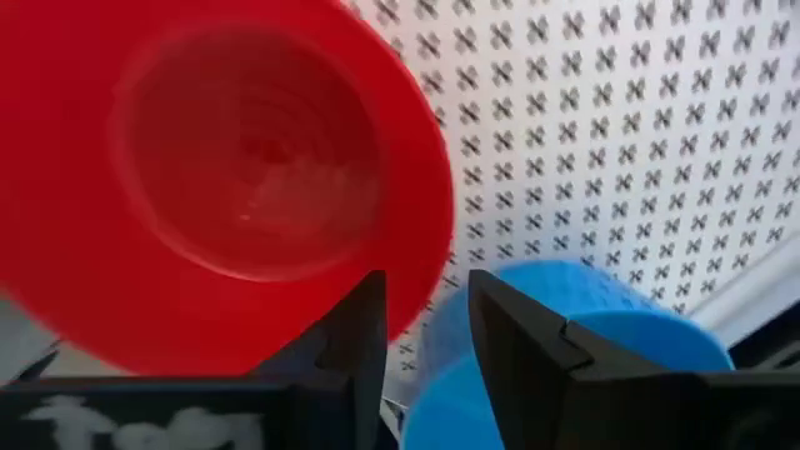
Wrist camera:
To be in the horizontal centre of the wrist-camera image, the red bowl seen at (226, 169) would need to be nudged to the right.
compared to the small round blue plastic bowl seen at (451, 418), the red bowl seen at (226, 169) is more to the left in this shot.
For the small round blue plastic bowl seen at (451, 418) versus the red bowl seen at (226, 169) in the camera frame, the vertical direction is down.
